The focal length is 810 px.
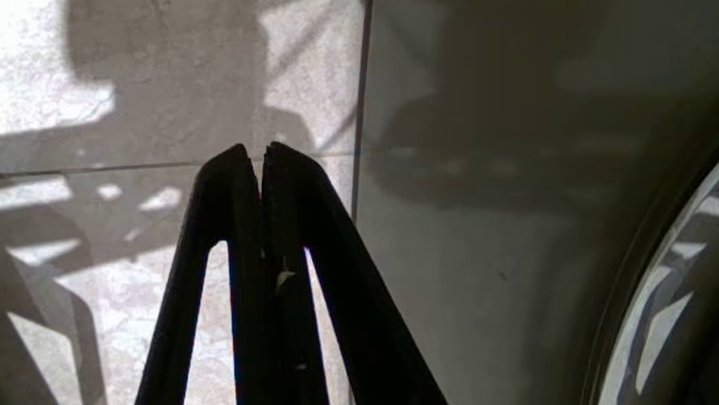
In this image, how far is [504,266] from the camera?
1.364 feet

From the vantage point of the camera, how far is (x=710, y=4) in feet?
0.94

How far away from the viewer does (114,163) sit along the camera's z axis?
1.753ft

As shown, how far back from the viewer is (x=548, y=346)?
1.258 ft

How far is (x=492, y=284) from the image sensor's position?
42.8 centimetres

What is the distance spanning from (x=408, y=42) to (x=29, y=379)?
0.37 m

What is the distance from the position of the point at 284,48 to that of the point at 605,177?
26.5 cm

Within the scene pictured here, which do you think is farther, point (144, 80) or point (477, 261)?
point (144, 80)

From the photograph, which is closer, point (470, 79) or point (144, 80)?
point (470, 79)

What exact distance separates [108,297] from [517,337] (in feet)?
1.02

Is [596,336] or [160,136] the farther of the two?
[160,136]

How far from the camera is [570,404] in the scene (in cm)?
36.9

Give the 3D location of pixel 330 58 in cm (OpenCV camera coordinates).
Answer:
(-2.2, -9.8, 55.8)

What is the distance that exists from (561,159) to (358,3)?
231 millimetres

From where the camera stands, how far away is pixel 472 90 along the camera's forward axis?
1.412 feet

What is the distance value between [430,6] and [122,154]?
0.729 ft

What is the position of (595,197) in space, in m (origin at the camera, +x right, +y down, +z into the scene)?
(0.090, -0.002, 0.346)

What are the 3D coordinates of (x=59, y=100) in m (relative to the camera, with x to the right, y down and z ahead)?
(-0.193, -0.066, 0.500)

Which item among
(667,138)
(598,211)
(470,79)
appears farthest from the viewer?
(470,79)

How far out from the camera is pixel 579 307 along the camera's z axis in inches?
14.13

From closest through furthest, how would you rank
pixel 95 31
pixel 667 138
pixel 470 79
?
pixel 667 138
pixel 470 79
pixel 95 31

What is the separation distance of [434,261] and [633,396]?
0.533 ft

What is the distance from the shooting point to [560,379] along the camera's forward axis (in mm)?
374
